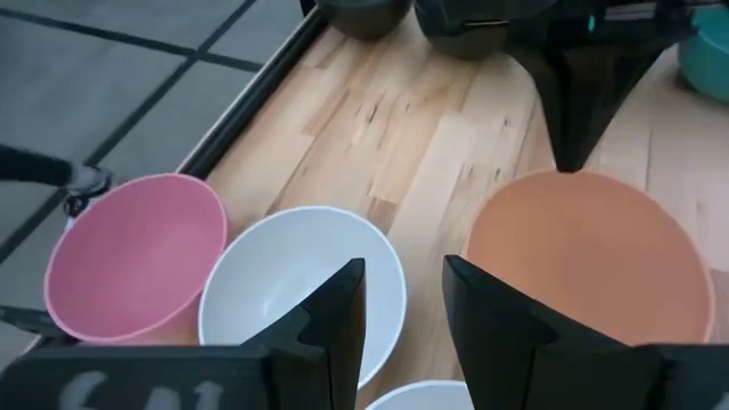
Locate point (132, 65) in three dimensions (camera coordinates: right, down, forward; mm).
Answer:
(-1343, -819, 2085)

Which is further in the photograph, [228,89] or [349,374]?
[228,89]

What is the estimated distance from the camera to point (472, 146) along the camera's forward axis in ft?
1.357

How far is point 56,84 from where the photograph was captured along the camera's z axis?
2.056 metres

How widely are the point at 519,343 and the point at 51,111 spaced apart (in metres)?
2.585

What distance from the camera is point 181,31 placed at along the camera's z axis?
222.5cm

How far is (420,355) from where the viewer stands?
303 mm

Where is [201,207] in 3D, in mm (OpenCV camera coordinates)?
(-157, -1, 346)

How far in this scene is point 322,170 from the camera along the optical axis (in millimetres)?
419

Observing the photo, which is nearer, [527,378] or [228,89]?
[527,378]

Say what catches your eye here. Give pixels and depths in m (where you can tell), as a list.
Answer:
- white bowls (303, 284): 0.327 m
- orange bowl (592, 256)

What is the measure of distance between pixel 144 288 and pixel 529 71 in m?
0.362

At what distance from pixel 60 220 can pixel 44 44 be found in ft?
4.970

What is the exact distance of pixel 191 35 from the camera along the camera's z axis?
7.156 ft

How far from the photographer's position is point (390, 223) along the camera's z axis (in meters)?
0.372

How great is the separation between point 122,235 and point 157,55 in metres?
2.222

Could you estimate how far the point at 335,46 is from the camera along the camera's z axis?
1.773 ft

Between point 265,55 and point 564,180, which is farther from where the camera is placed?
point 265,55
